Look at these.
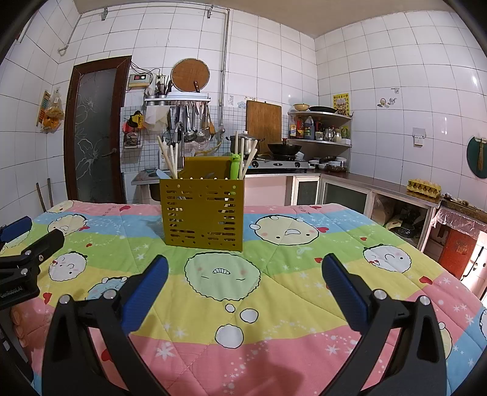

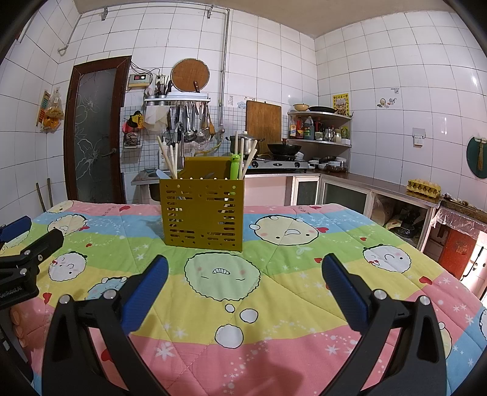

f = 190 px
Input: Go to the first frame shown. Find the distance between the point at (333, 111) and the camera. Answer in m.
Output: I'd say 1.80 m.
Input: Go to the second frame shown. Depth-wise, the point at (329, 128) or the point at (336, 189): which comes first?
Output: The point at (336, 189) is closer to the camera.
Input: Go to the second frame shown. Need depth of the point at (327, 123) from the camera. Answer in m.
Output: 1.91 m or so.
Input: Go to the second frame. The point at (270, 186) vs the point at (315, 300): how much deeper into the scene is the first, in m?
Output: My estimate is 1.28 m.
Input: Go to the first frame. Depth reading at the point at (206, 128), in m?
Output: It's roughly 1.58 m from the lens.
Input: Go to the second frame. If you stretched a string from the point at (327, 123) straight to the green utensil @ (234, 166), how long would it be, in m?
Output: 2.02 m
